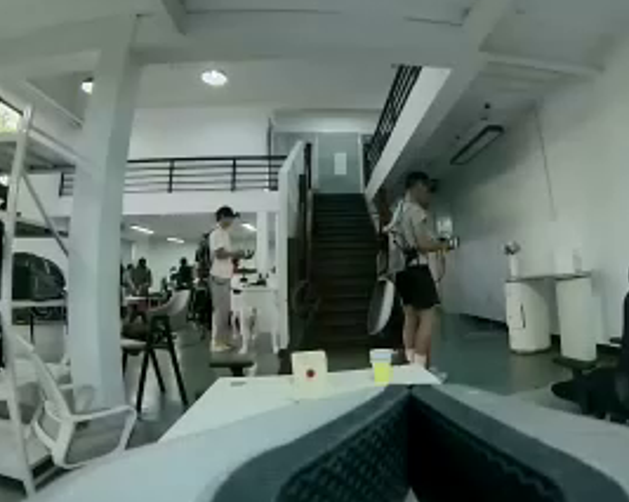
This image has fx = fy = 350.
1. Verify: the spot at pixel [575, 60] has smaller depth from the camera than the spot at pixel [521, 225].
yep
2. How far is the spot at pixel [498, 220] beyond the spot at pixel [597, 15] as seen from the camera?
8.1 ft
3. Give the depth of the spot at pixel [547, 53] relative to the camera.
6.7 ft
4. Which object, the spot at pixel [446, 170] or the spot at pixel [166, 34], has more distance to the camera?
the spot at pixel [446, 170]
